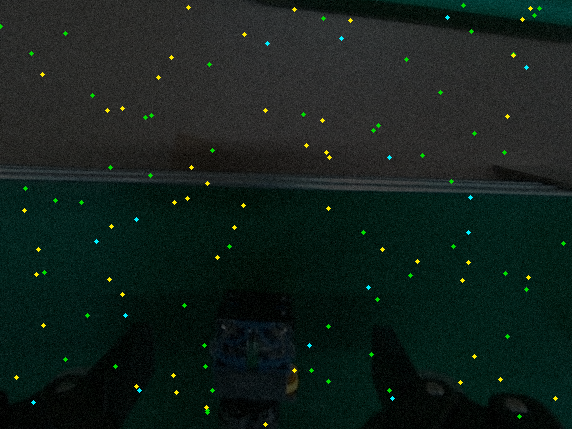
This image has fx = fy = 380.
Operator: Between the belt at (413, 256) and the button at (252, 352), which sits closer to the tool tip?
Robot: The button.
